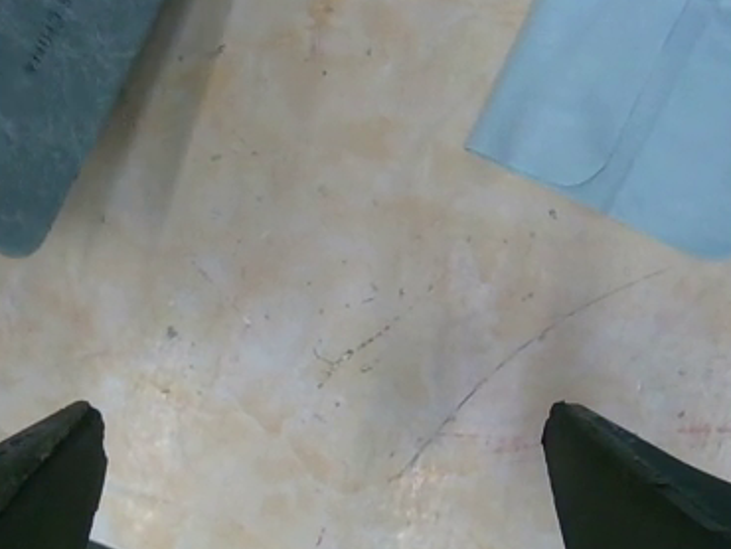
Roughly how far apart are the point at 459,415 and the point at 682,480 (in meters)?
0.150

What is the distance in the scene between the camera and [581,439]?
0.128m

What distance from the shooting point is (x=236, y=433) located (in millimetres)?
271

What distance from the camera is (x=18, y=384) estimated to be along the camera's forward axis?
11.67 inches

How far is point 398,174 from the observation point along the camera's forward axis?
10.16 inches

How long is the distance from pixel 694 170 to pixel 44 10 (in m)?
0.192

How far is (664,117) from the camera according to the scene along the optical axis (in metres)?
0.236

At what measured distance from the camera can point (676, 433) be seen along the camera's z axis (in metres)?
0.232

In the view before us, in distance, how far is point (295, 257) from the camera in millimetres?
267

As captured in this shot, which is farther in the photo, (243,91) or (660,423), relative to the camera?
(243,91)

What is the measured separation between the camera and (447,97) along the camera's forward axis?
25.5 cm

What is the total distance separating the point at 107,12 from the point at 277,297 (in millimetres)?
104

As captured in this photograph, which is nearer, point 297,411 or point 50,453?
point 50,453

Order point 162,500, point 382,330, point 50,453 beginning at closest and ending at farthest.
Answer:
point 50,453
point 382,330
point 162,500

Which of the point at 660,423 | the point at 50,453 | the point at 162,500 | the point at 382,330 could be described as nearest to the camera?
the point at 50,453

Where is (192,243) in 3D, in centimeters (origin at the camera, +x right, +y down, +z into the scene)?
(-6.2, -1.1, 27.8)

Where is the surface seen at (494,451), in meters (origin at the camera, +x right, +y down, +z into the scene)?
(0.041, 0.057, 0.246)

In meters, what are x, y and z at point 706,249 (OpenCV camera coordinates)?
(0.101, -0.007, 0.232)

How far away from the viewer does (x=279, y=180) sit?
0.884 feet

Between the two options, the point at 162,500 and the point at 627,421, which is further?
the point at 162,500

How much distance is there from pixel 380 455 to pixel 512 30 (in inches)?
5.67

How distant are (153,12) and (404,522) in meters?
0.184

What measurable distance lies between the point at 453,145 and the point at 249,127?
2.84 inches
